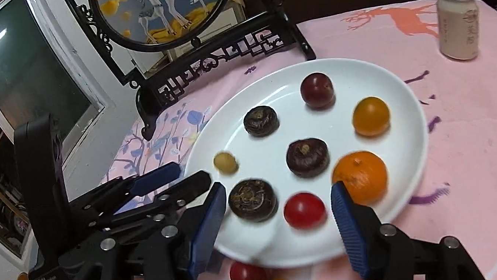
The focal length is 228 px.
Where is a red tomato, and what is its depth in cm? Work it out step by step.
Position in the image: (305, 210)
Opposite edges: (283, 211), (326, 211)
Apparent size = 326 - 283 = 43 px
Physical size ≈ 3.3 cm
Distance = focal length · physical size / apparent size = 228 · 3.3 / 43 = 17.5 cm
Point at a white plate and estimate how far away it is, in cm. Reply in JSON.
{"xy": [412, 116], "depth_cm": 18.5}
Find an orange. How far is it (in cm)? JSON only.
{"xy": [360, 176], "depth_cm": 15.5}
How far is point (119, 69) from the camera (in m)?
0.41
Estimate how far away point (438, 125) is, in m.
0.19
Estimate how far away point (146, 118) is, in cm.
44.2
